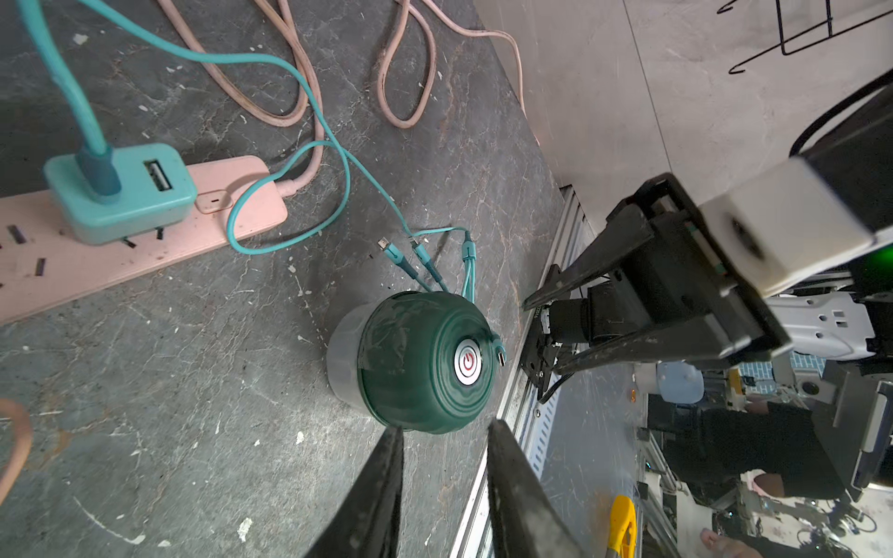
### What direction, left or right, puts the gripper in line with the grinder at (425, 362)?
Left.

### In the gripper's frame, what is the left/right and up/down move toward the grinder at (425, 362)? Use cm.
Left by 1.0 cm, down by 3.0 cm.

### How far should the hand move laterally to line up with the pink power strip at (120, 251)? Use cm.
Left by 15.8 cm.

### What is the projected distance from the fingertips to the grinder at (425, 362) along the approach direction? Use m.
0.064 m.

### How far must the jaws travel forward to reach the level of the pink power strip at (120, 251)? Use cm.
7.6 cm.

